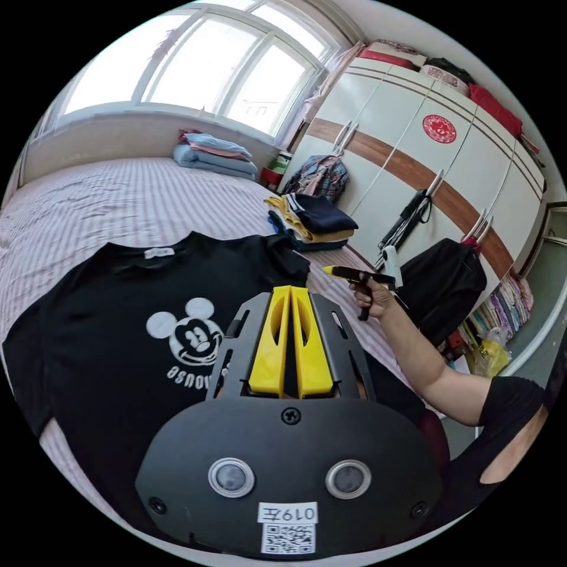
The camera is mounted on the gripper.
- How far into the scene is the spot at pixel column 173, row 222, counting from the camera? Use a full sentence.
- Looking through the camera, the spot at pixel column 173, row 222 is about 0.397 metres away.
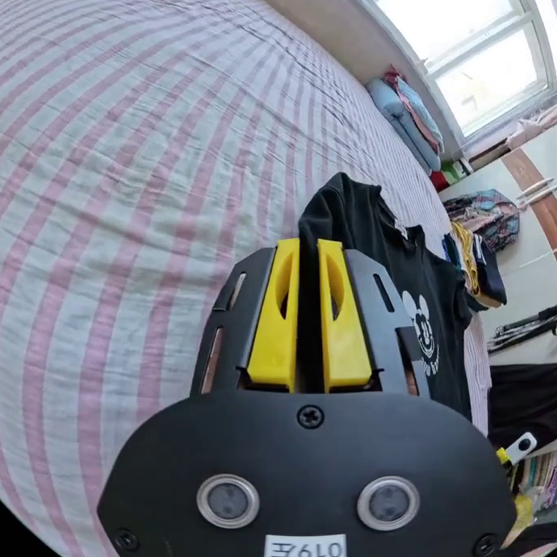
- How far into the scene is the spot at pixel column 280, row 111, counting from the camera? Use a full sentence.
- Looking through the camera, the spot at pixel column 280, row 111 is about 0.309 metres away.
